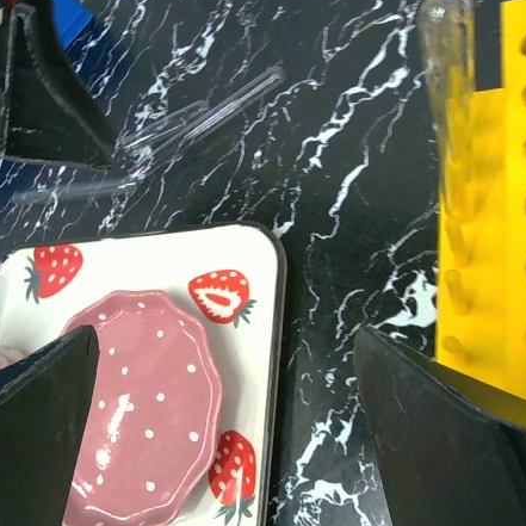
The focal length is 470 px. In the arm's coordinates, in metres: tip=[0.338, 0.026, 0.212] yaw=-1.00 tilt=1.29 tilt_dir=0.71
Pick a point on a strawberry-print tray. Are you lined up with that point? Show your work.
Strawberry-print tray: at (223, 272)
Spot straight below the gripper: (355, 404)
Error right in the image ≈ -0.098 m
Error up in the image ≈ 0.113 m
Image right, in the arm's axes = (cos(yaw), sin(yaw)) = (cos(-1.00), sin(-1.00)) = (0.540, -0.841)
Image up, in the arm's axes = (-sin(yaw), cos(yaw)) = (0.841, 0.540)
Move = error right × image right + error up × image up = -0.098 × (0.540, -0.841) + 0.113 × (0.841, 0.540) = (0.042, 0.143) m
Target = tip + move = (0.338, 0.026) + (0.042, 0.143) = (0.380, 0.169) m
Length of the move = √(0.042² + 0.143²) = 0.149 m
Lined up (within 0.02 m)? 0.149 ≥ 0.02, so no
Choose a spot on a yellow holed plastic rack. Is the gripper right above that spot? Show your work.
Yellow holed plastic rack: at (520, 290)
Spot straight below the gripper: (355, 404)
Error right in the image ≈ 0.098 m
Error up in the image ≈ 0.034 m
Image right, in the arm's axes = (cos(yaw), sin(yaw)) = (cos(-1.00), sin(-1.00)) = (0.540, -0.841)
Image up, in the arm's axes = (-sin(yaw), cos(yaw)) = (0.841, 0.540)
Move = error right × image right + error up × image up = 0.098 × (0.540, -0.841) + 0.034 × (0.841, 0.540) = (0.082, -0.064) m
Target = tip + move = (0.338, 0.026) + (0.082, -0.064) = (0.420, -0.038) m
Length of the move = √(0.082² + (-0.064)²) = 0.104 m
Lined up (within 0.02 m)? 0.104 ≥ 0.02, so no
